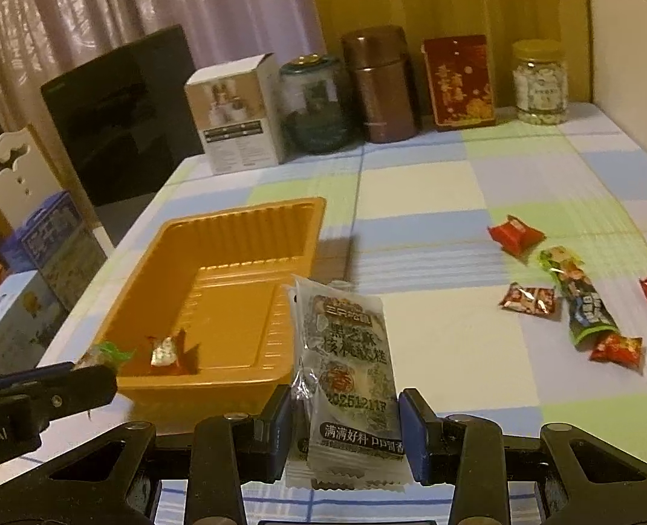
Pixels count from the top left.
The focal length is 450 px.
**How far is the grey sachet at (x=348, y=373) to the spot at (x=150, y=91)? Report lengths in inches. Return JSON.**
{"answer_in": 38.8}

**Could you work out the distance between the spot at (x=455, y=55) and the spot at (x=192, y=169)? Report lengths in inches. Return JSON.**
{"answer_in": 21.3}

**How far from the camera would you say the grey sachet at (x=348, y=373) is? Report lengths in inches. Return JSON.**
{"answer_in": 5.4}

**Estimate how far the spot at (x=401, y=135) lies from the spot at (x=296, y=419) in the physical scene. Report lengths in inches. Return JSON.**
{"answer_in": 27.7}

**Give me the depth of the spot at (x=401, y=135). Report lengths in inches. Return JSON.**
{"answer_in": 29.8}

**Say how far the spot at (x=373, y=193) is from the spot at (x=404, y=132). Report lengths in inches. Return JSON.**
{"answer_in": 7.5}

